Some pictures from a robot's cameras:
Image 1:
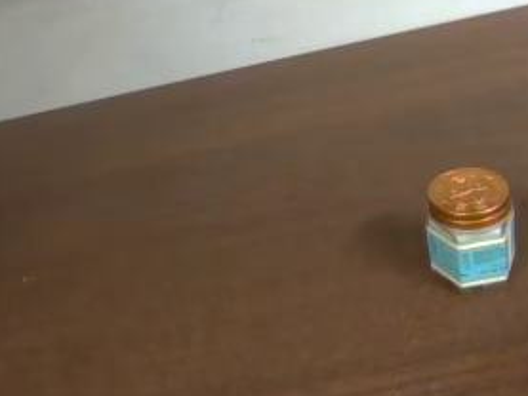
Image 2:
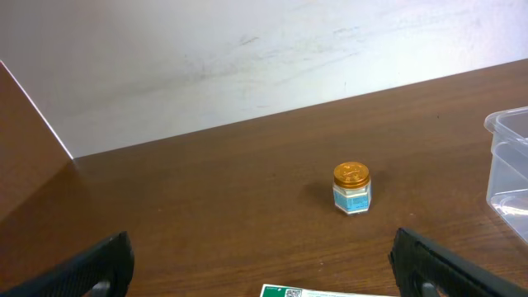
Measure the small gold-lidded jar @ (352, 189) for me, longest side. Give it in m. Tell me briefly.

Roughly 0.060 m at its longest.

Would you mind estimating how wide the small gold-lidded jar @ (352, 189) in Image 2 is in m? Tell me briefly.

Around 0.041 m across.

